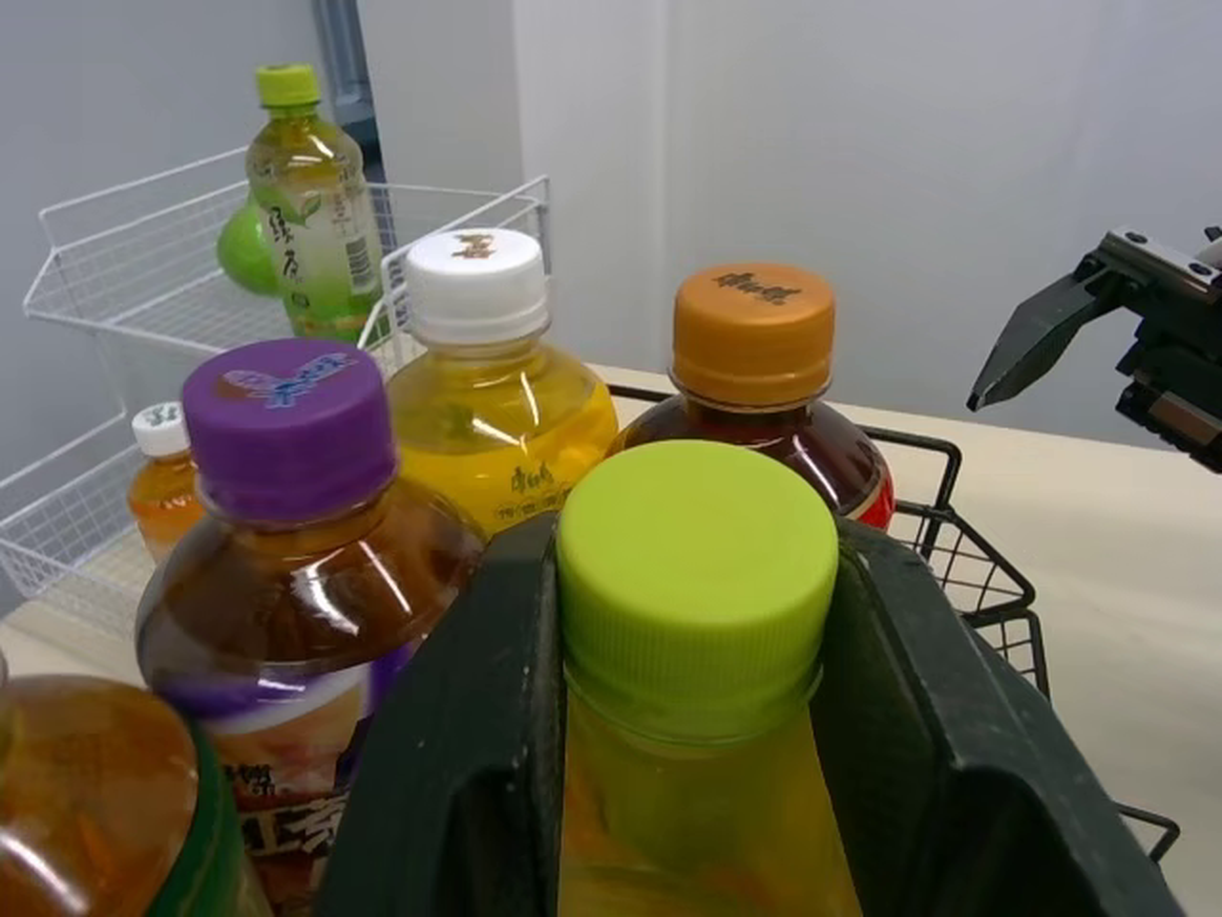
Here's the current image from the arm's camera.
The depth of the lime cap at (697, 554) relative to the orange cap at (753, 323), from the camera's perspective: closer.
The horizontal direction the yellow bottle must move in the image to reach the lime cap at (697, 554) is right.
Looking at the image, the yellow bottle is positioned relative to the white cap at (478, 281) in this vertical direction: down.
Horizontal move in the image needed to bring the yellow bottle to the orange cap at (753, 323): right.
The vertical direction in the picture that takes the lime cap at (697, 554) to the orange cap at (753, 323) is up.
